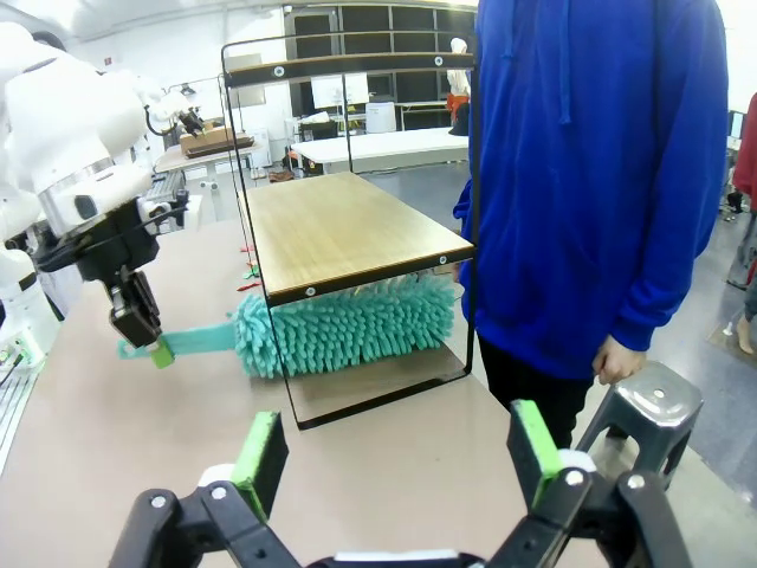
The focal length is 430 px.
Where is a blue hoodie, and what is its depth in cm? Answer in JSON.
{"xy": [603, 133], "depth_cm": 39.0}
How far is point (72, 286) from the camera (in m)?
2.048
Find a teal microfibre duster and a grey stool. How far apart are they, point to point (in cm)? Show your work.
Teal microfibre duster: pixel (332, 331), depth ≈ 50.1 cm
Grey stool: pixel (653, 407), depth ≈ 91.7 cm
Difference across the image ≈ 80.7 cm
Depth difference = 91.7 − 50.1 = 41.6 cm
Distance = √(difference across the image² + depth difference²) = √(80.7² + 41.6²) = 90.8 cm
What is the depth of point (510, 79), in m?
0.492
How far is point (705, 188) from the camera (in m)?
0.340
